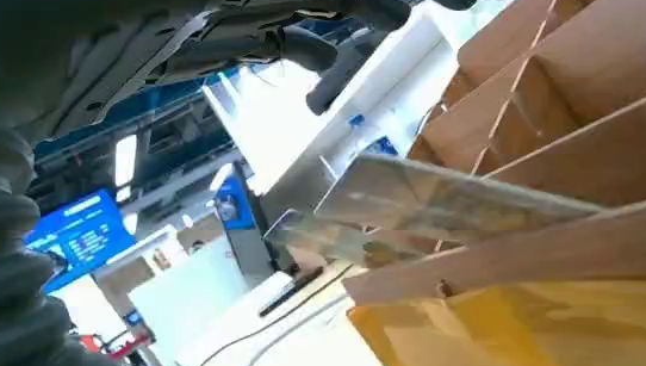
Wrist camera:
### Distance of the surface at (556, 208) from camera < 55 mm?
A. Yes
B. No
B. No

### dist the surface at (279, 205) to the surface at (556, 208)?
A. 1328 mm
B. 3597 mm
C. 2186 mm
A. 1328 mm

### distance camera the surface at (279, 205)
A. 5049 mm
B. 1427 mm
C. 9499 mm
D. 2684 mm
B. 1427 mm

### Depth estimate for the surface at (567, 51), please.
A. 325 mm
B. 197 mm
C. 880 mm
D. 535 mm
B. 197 mm

